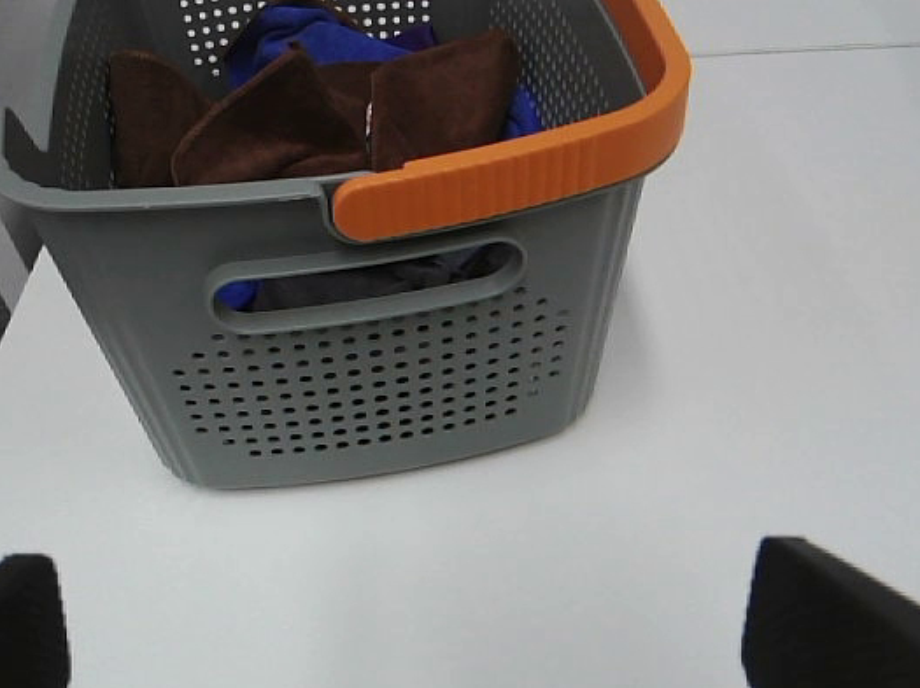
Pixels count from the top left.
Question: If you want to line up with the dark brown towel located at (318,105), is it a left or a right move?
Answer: left

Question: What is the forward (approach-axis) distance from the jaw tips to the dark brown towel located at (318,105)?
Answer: 39.9 centimeters

